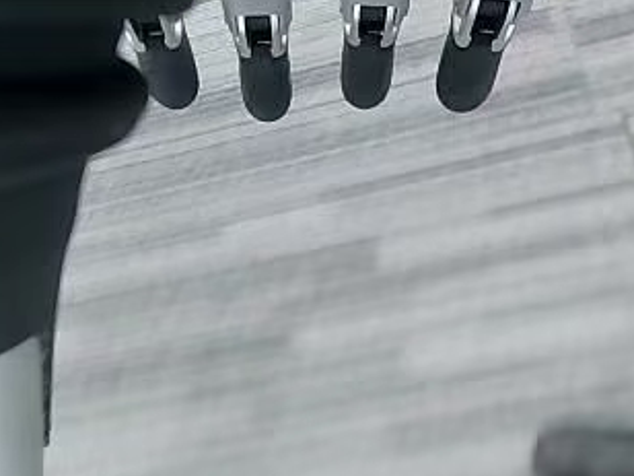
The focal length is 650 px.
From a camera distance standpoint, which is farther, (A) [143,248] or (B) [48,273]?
(A) [143,248]

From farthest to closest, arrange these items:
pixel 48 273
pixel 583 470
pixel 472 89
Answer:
pixel 583 470
pixel 472 89
pixel 48 273

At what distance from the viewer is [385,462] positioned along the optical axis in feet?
1.861

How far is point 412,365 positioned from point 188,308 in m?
0.214

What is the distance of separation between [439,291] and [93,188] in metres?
0.357

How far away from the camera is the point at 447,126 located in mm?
609

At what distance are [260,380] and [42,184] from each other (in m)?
0.550

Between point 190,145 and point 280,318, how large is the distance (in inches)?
7.75

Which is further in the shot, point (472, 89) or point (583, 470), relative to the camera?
point (583, 470)

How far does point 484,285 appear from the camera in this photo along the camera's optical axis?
58.1 cm

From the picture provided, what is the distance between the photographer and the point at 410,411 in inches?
22.49

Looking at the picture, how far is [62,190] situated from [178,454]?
0.575m

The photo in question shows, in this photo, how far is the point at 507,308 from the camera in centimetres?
57.6

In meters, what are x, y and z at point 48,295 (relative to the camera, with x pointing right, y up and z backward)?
(-0.030, -0.006, -0.070)

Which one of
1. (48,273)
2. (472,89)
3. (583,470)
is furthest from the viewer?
(583,470)

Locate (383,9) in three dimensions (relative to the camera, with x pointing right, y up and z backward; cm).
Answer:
(1.7, 6.1, -17.7)

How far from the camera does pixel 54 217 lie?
6.5 centimetres

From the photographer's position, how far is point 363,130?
24.37 inches

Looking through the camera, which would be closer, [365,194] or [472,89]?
[472,89]

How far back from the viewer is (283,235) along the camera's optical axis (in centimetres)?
61.2

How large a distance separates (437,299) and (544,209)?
0.390 feet

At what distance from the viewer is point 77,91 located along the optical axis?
2.29 inches

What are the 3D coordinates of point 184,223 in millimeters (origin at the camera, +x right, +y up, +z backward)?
(-131, 16, -629)
